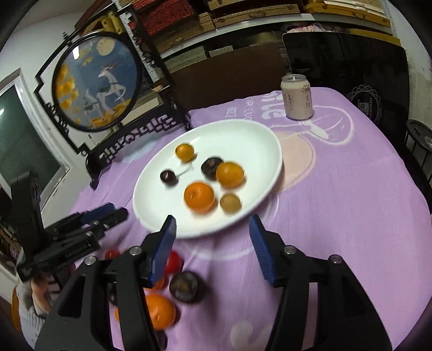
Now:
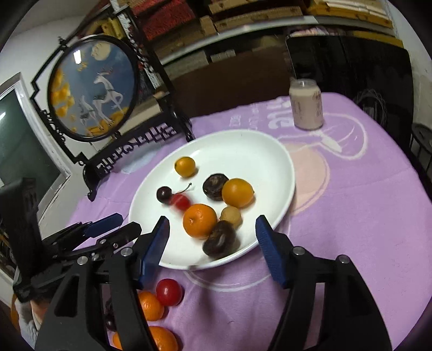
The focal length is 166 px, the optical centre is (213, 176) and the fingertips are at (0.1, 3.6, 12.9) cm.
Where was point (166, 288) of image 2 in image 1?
[168, 260]
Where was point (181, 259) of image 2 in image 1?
[181, 231]
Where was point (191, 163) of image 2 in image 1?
[190, 149]
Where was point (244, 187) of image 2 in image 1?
[235, 169]
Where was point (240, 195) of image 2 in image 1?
[232, 176]
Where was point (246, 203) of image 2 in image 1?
[237, 183]
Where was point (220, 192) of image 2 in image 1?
[215, 173]
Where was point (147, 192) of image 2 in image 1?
[149, 176]
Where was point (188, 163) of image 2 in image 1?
[187, 149]
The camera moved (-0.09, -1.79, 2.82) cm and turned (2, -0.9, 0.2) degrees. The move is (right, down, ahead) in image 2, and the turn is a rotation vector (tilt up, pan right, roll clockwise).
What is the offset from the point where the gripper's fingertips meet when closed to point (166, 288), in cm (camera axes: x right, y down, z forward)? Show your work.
In image 1: (168, 260)
Lens distortion: too large to triangulate
Depth by eye ≈ 14.0 cm
Right of the camera ≈ -4.9 cm
Down from the camera ≈ 11.7 cm
From the fingertips = (right, down, depth) − fingertips = (-4.9, 11.7, 14.0) − (0.1, 3.6, 12.9) = (-5.0, 8.1, 1.1) cm
Would closing now pinch that exact spot? no
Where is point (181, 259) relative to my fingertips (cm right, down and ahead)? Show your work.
In image 1: (181, 231)
Lens distortion: too large to triangulate
Depth by eye ≈ 17.4 cm
Right of the camera ≈ -3.8 cm
Down from the camera ≈ 9.7 cm
From the fingertips = (right, down, depth) − fingertips = (-3.8, 9.7, 17.4) − (0.1, 3.6, 12.9) = (-3.9, 6.1, 4.5) cm
Would closing now pinch that exact spot? no
